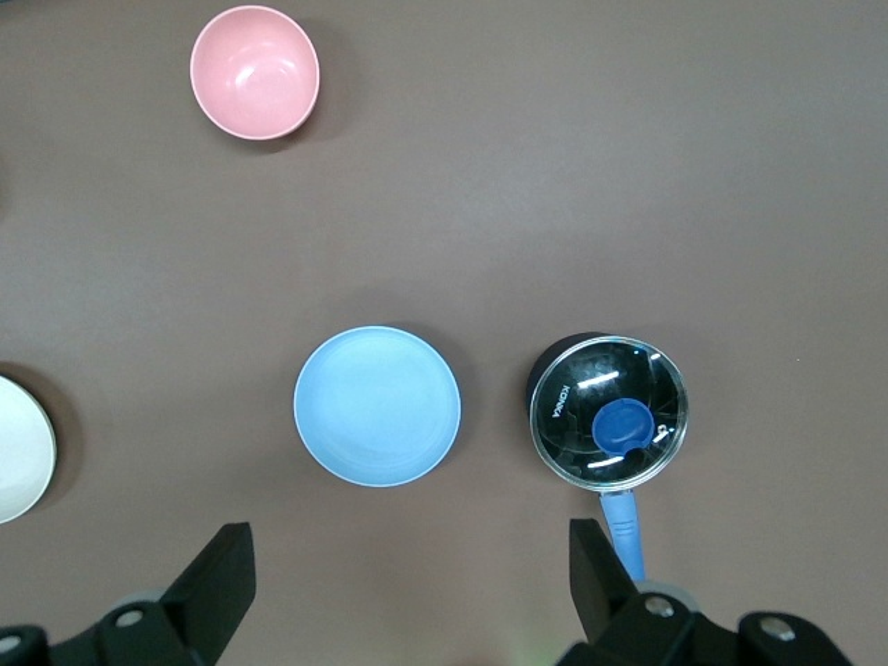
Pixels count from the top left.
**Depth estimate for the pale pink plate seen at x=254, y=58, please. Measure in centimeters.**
59.1 centimeters

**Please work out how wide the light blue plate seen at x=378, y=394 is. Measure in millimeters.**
198 millimeters

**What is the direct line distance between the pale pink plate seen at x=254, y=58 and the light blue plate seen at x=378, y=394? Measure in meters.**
0.407 meters

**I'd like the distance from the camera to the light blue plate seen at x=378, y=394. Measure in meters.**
0.659 meters

